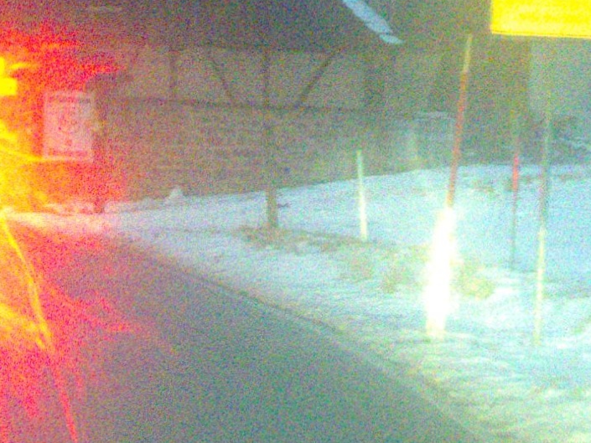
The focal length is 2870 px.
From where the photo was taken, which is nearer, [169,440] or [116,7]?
[169,440]

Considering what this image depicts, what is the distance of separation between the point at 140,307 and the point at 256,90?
32.1 meters

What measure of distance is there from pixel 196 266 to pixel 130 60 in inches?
839

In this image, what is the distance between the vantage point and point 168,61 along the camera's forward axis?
188 ft

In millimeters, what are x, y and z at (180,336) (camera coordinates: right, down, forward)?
(-851, 842, 21321)

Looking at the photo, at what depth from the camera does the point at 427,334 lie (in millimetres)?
21033

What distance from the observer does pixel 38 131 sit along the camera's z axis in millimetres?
54002

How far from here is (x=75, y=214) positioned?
54.0 m

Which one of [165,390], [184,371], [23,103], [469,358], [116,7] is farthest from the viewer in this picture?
[116,7]

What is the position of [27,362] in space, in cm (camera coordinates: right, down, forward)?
(-178, 93, 1920)

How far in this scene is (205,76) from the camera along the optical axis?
5713 cm

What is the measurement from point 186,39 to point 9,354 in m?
37.7

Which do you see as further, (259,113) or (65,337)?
(259,113)

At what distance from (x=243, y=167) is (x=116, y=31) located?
3.88 metres

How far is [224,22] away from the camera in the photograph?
56.8 meters

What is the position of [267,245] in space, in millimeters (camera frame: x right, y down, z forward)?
(-327, 283, 33956)

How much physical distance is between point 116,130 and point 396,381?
32.5m

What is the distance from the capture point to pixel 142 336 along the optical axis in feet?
69.7

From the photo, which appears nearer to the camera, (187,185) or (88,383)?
(88,383)

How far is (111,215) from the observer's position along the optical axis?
54122 mm

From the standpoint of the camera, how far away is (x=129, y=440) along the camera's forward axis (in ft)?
47.2

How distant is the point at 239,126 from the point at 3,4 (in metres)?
5.73

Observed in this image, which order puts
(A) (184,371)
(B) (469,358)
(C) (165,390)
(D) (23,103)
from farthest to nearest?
(D) (23,103), (B) (469,358), (A) (184,371), (C) (165,390)
